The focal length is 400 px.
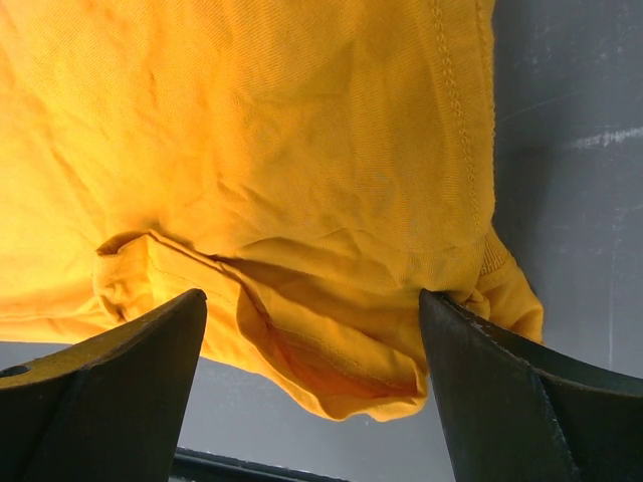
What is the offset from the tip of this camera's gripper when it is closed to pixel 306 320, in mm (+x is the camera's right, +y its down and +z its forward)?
(-2, 10, 7)

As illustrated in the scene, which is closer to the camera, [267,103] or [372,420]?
[267,103]

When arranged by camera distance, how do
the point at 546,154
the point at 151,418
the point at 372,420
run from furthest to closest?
the point at 372,420
the point at 546,154
the point at 151,418

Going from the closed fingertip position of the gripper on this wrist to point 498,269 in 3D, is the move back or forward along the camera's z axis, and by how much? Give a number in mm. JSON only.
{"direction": "back", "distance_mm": 25}

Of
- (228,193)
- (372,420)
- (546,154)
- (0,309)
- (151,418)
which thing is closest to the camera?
(151,418)

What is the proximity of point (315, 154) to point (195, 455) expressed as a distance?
0.277m

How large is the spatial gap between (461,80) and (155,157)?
0.115 metres

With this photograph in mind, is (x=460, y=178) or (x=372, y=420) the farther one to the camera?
(x=372, y=420)

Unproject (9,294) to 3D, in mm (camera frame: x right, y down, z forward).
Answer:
(-207, 33, 258)

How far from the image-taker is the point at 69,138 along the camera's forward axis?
0.165m

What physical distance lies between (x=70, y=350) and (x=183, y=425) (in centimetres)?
22.3

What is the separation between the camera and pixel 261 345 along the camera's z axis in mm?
158

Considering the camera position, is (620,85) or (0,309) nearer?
(620,85)

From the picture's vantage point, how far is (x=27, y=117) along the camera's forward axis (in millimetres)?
165

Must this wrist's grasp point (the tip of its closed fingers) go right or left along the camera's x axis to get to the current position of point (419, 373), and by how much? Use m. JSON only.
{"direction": "right", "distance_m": 0.040}

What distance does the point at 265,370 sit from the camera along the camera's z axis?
6.29 inches

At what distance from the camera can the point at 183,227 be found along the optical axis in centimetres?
16.2

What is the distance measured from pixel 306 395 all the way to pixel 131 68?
0.134 meters

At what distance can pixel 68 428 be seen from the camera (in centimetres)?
6.6

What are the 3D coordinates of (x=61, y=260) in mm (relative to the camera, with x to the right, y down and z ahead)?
(-143, 9, 215)

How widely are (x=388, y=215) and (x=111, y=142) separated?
0.379 ft

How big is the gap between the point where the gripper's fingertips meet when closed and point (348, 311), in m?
0.016

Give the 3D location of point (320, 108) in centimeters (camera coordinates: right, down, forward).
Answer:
(0.0, -3.9, 11.3)

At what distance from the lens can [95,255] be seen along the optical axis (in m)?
0.163

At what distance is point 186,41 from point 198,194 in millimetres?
55

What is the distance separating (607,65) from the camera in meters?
0.105

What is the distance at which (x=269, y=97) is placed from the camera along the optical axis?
0.116 m
